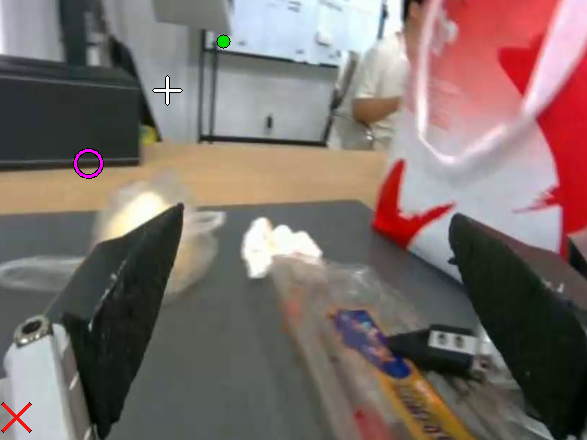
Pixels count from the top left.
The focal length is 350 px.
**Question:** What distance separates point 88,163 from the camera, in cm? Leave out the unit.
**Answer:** 47.4

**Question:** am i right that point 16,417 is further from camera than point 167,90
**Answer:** No.

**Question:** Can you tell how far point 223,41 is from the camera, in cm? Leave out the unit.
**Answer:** 260.3

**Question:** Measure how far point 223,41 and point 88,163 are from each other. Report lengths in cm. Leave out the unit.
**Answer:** 234.1

